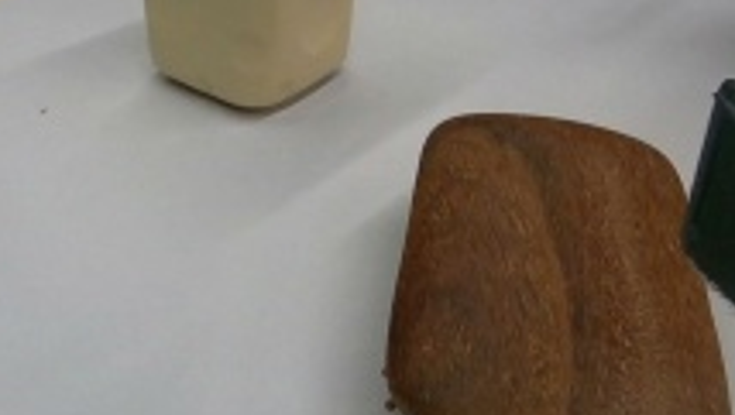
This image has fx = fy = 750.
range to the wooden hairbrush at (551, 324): 19.3 cm
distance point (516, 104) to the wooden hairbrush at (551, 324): 19.3 cm
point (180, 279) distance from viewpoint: 25.0 cm
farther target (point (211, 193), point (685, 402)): Point (211, 193)
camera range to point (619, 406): 17.9 cm
